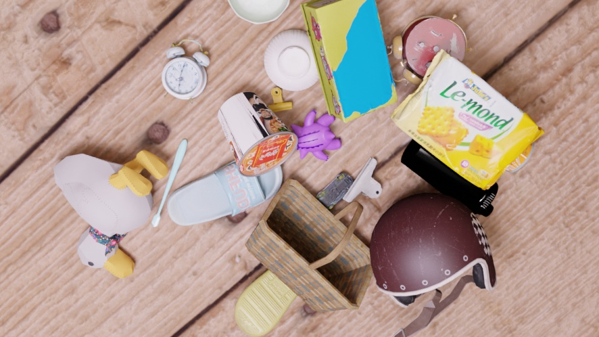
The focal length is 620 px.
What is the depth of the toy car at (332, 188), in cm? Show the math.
Edge pixels: (322, 203), (351, 175)
Physical span parallel to the image plane: about 8.0 cm
Span in the image = sqrt((351 - 322)^2 + (203 - 175)^2) = 40 px
Depth = focal length * physical span / span in the image = 620 * 8.0 / 40 = 124.0 cm
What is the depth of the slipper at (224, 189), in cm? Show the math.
Edge pixels: (169, 217), (281, 167)
Physical span parallel to the image plane: about 23.9 cm
Span in the image = sqrt((281 - 169)^2 + (217 - 167)^2) = 123 px
Depth = focal length * physical span / span in the image = 620 * 23.9 / 123 = 120.5 cm
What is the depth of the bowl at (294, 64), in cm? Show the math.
Edge pixels: (291, 29), (291, 91)
Physical span parallel to the image plane: about 11.6 cm
Span in the image = 91 - 29 = 62 px
Depth = focal length * physical span / span in the image = 620 * 11.6 / 62 = 116.0 cm
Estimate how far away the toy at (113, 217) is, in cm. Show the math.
Edge pixels: (117, 163), (117, 277)
Physical span parallel to the image plane: about 21.8 cm
Span in the image = 277 - 163 = 114 px
Depth = focal length * physical span / span in the image = 620 * 21.8 / 114 = 118.6 cm
